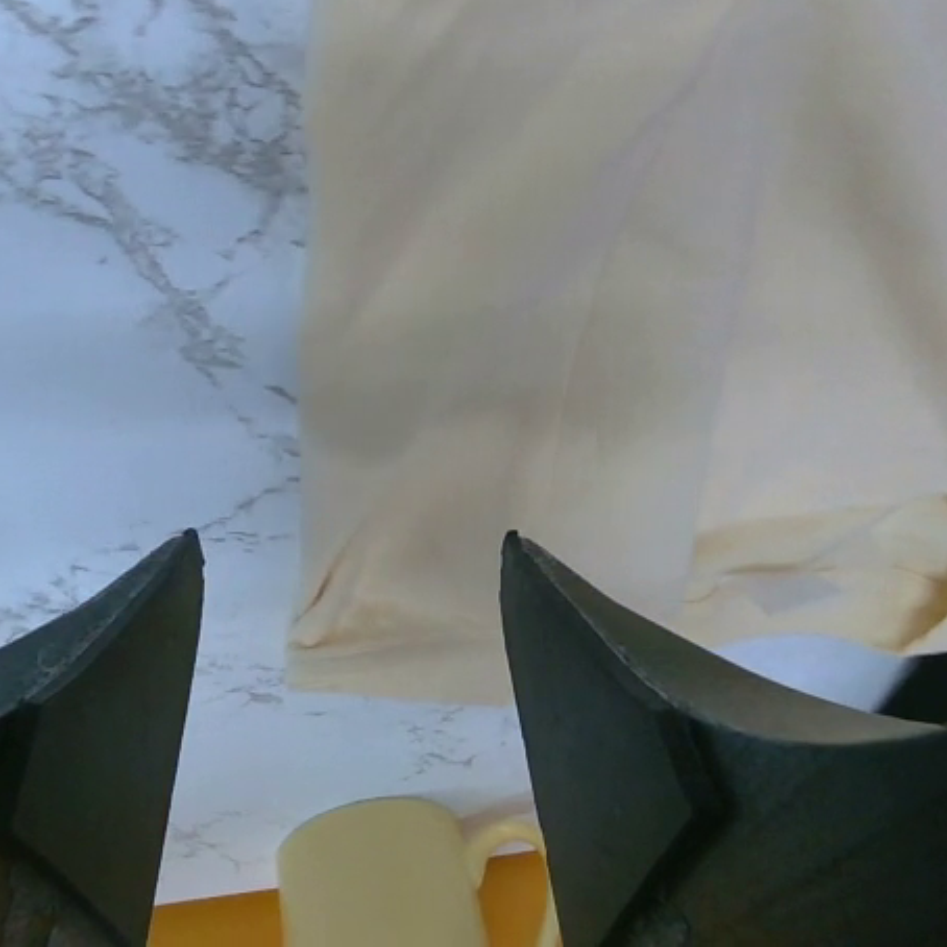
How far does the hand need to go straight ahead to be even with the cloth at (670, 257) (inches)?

3.1 inches.

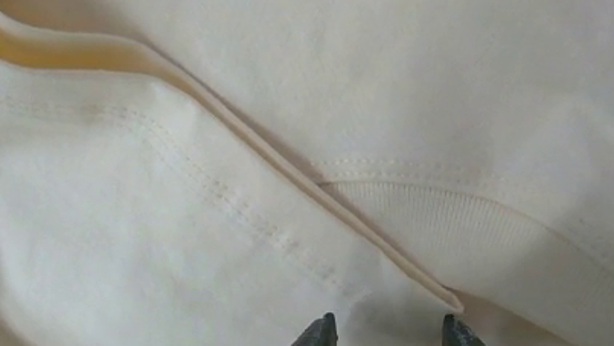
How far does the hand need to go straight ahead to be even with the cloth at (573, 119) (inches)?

1.1 inches.

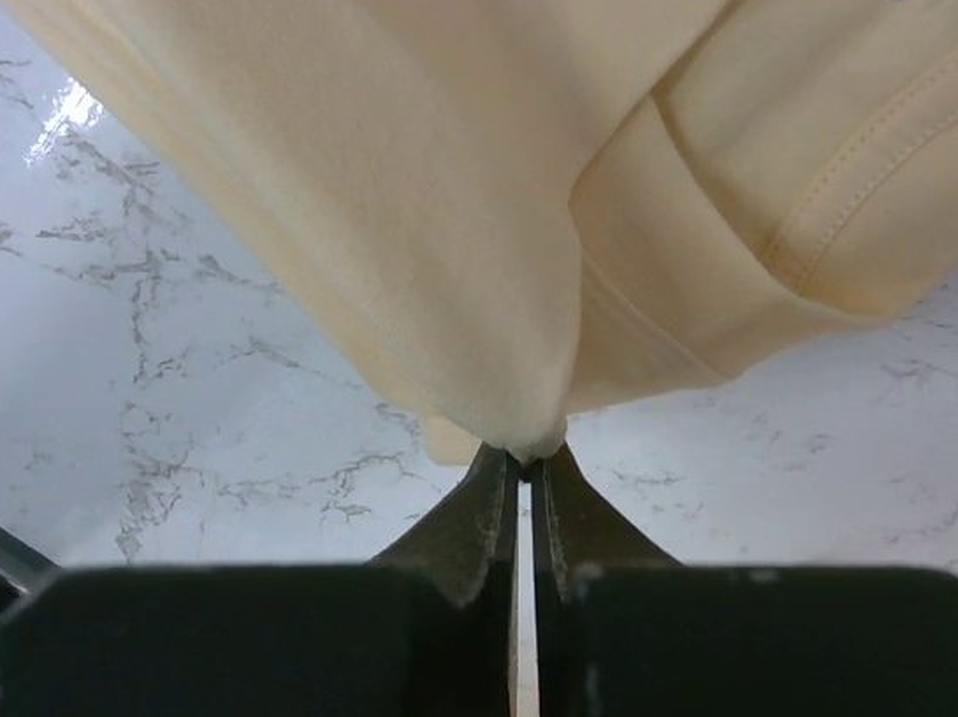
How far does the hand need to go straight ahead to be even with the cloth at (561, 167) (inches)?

1.3 inches.

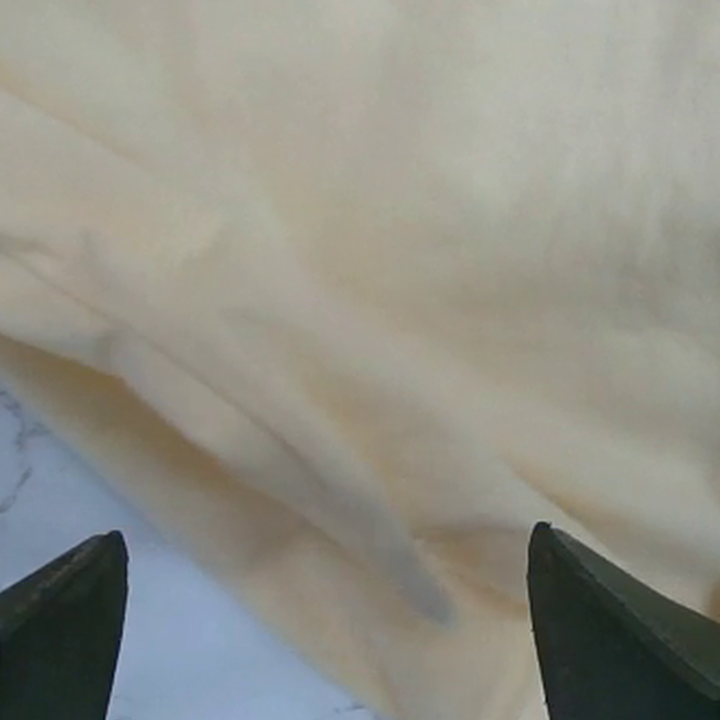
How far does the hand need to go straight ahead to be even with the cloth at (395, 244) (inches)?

3.0 inches.

